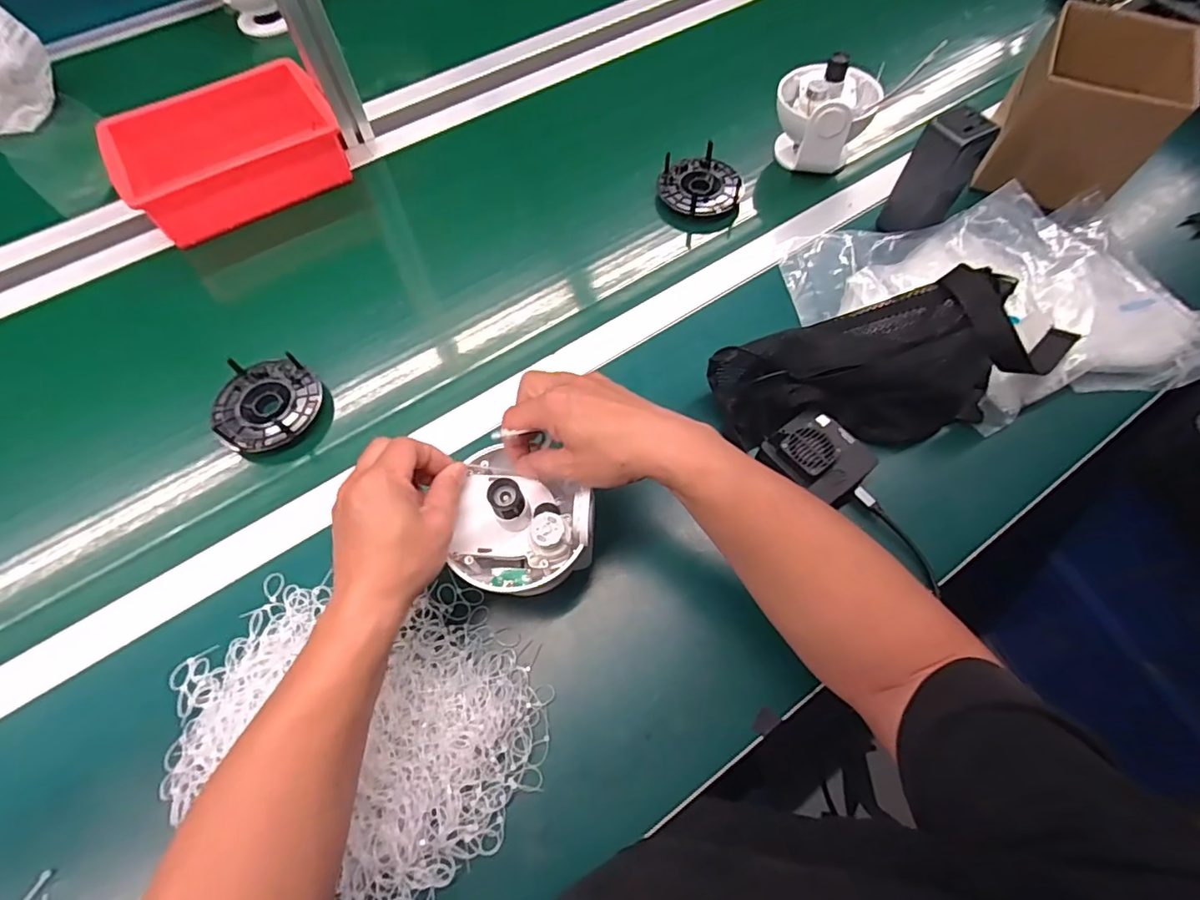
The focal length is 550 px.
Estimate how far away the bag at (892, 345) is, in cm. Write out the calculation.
Opposite edges: (737, 447), (1067, 331)
Actual span ≈ 31.5 cm
Span in the image = √((1067 − 737)² + (447 − 331)²) = 350 px
Distance = focal length × actual span ÷ span in the image = 550 × 31.5 ÷ 350 = 49.5 cm
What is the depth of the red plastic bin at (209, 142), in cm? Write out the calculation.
Opposite edges: (117, 193), (336, 118)
Actual span ≈ 28.1 cm
Span in the image = √((336 − 117)² + (193 − 118)²) = 231 px
Distance = focal length × actual span ÷ span in the image = 550 × 28.1 ÷ 231 = 66.9 cm
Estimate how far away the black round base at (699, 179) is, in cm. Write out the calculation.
Opposite edges: (657, 180), (742, 180)
Actual span ≈ 10.3 cm
Span in the image = 742 − 657 = 85 px
Distance = focal length × actual span ÷ span in the image = 550 × 10.3 ÷ 85 = 66.6 cm
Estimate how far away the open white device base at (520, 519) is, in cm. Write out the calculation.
Opposite edges: (499, 442), (499, 594)
Actual span ≈ 11.3 cm
Span in the image = 594 − 442 = 152 px
Distance = focal length × actual span ÷ span in the image = 550 × 11.3 ÷ 152 = 40.9 cm
